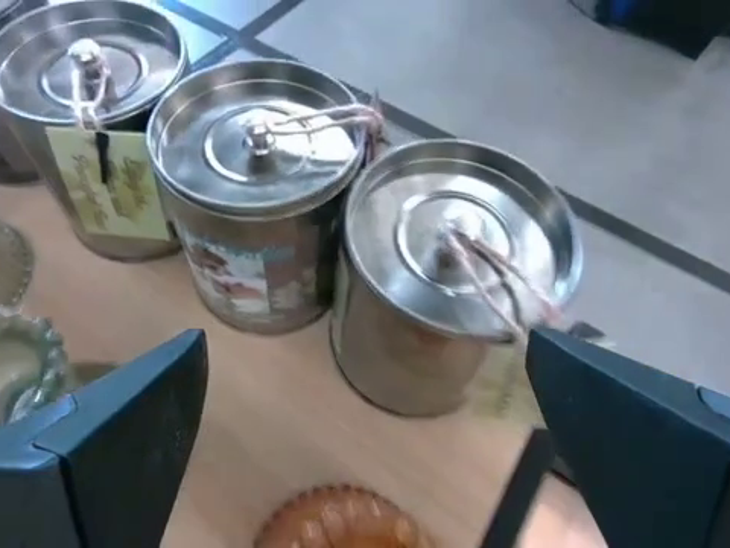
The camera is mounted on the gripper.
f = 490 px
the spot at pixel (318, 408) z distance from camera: 21.0cm.
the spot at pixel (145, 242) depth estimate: 22.5cm.
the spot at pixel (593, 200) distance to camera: 164.4cm.
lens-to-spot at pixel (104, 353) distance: 21.0cm.
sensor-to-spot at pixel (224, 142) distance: 16.2cm.
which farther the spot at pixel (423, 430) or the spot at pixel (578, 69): The spot at pixel (578, 69).
